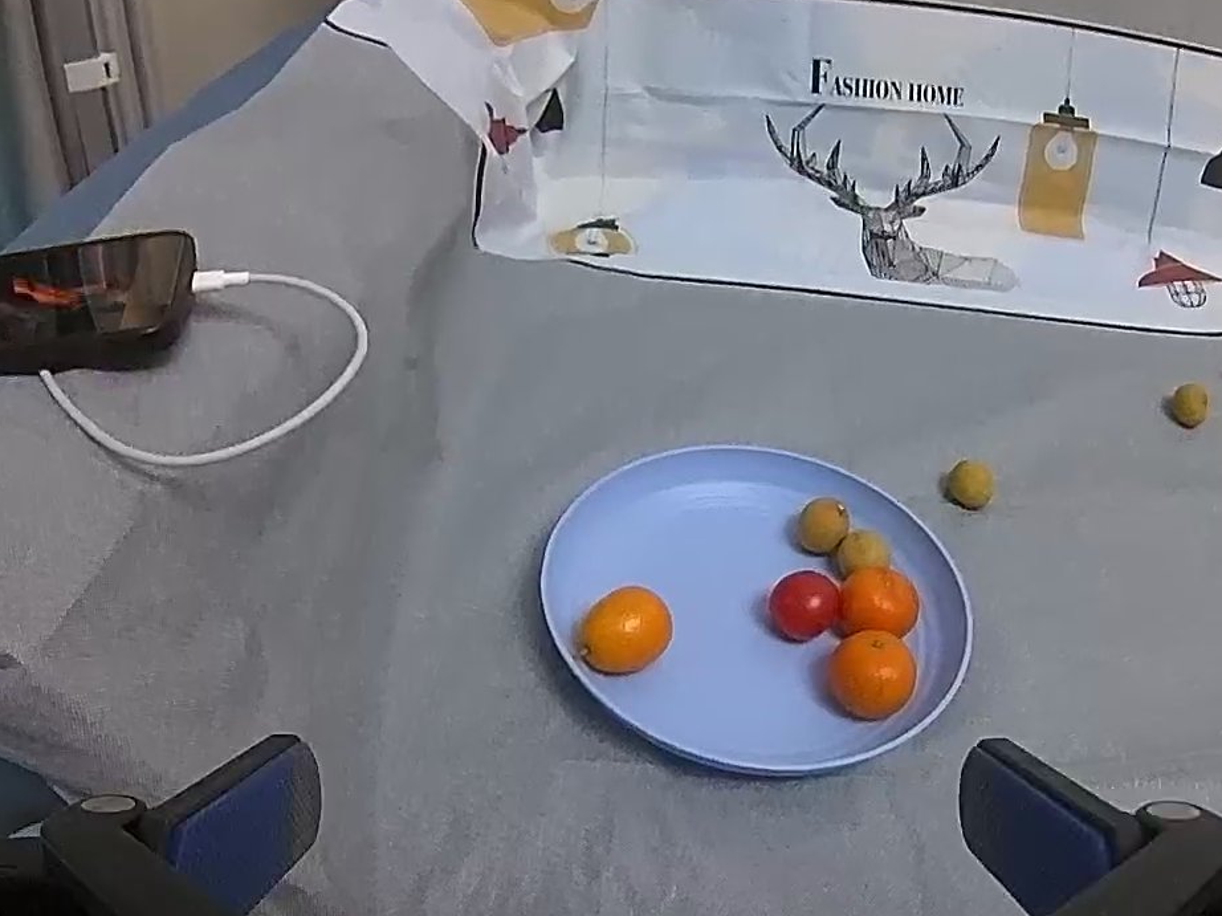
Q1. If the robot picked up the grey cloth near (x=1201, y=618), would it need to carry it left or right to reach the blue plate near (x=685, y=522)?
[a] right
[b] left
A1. b

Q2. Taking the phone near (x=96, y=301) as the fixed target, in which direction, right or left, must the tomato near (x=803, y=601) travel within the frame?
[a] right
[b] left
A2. b

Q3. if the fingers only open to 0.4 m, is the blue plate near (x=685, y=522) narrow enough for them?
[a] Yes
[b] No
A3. a

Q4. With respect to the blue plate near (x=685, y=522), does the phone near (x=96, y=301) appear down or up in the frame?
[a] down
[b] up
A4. b

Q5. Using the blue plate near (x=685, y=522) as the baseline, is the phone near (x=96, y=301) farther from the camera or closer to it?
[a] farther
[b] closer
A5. b

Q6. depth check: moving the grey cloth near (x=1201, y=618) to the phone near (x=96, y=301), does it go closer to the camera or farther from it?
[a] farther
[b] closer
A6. b

